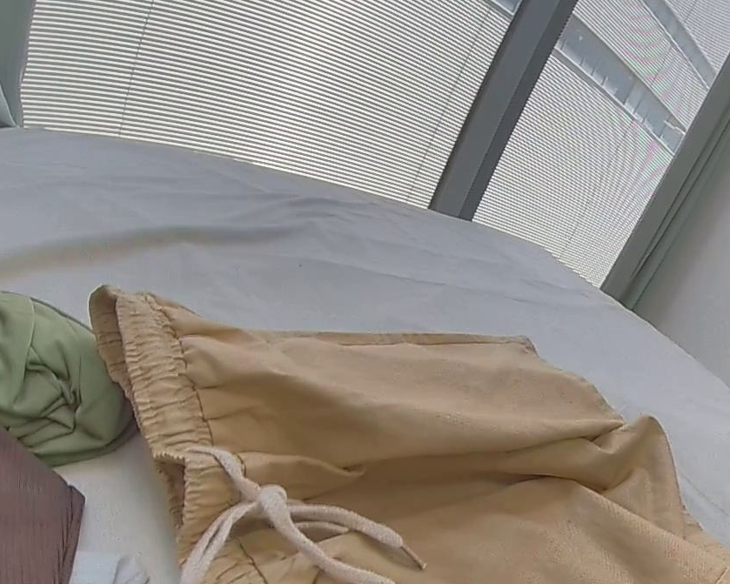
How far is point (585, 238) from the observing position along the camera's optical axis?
1.856 m

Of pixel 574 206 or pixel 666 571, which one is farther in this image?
pixel 574 206

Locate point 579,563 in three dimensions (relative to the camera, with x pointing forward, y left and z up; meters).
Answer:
(0.216, -0.127, -0.160)

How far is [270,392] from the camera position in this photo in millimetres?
220

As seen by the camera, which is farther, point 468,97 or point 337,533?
point 468,97

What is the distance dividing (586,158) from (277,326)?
1.658 meters

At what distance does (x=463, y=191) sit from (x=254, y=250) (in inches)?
43.68

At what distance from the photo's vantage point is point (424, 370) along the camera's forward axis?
0.355 meters

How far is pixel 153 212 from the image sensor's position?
1.904 feet

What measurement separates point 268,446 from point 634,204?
6.950 feet

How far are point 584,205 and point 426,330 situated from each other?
1565 mm

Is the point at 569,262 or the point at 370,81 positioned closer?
the point at 370,81

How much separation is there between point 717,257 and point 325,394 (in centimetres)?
215.6

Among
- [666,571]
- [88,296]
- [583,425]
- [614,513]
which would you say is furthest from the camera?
[88,296]

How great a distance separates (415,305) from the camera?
0.570 m

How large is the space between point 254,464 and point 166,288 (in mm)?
264

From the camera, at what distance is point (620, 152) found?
1702 millimetres

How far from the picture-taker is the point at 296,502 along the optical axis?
202 millimetres

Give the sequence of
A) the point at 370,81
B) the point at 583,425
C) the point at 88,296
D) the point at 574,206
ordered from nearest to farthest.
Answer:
the point at 583,425
the point at 88,296
the point at 370,81
the point at 574,206

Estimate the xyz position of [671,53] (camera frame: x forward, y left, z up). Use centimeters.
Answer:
(154.3, -113.8, 105.5)

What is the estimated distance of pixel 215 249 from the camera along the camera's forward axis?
0.525 metres

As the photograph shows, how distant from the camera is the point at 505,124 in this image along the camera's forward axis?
57.26 inches

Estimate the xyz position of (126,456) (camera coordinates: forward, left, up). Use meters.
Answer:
(0.234, 0.137, -0.082)
